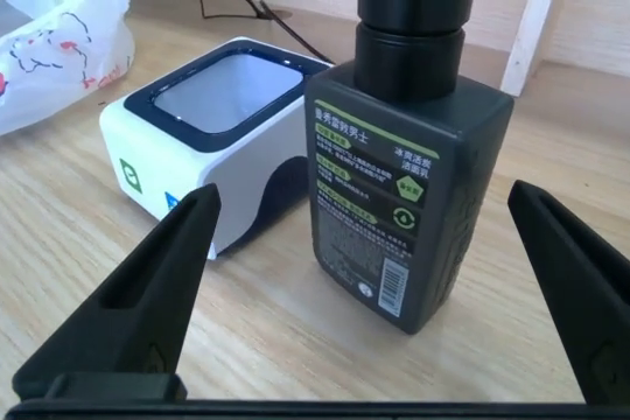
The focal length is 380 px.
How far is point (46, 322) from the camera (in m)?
0.18
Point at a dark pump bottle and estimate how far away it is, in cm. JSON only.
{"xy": [406, 121], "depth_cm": 10.6}
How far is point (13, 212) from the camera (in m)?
0.24
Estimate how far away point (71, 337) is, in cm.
6.9
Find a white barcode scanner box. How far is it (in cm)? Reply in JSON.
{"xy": [222, 117], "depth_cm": 20.4}
